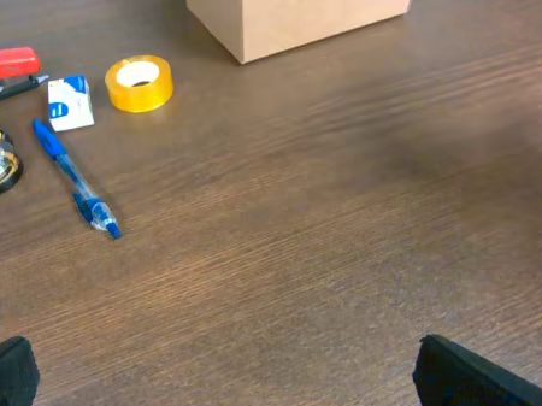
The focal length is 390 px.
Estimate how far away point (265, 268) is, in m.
0.234
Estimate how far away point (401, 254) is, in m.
0.236
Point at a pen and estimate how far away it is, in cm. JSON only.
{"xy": [92, 206], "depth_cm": 25.6}
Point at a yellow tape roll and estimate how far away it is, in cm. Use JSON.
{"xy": [140, 83], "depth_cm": 31.9}
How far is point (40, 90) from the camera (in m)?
0.347
